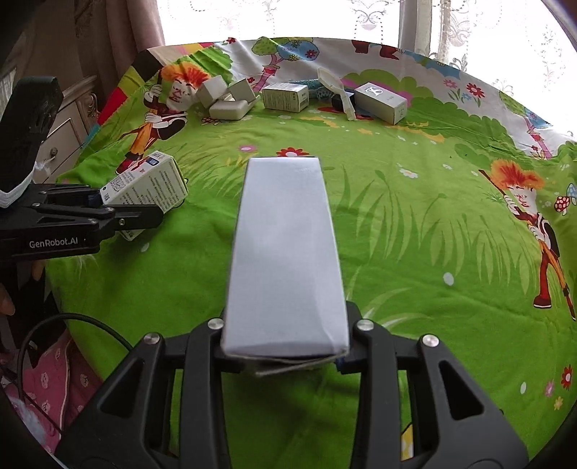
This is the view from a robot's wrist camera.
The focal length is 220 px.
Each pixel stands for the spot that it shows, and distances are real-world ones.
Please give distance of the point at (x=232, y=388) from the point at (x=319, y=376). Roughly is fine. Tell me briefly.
Best guess: 0.05 metres.

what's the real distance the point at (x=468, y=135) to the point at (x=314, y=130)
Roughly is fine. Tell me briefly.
Roughly 0.27 metres in a straight line.

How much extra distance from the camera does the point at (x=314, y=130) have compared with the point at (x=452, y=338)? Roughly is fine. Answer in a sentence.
The point at (x=314, y=130) sits 0.18 metres further back.

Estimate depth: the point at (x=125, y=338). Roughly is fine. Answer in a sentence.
It's 0.10 metres away.

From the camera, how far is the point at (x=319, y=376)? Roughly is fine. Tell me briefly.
Looks like 0.10 metres.

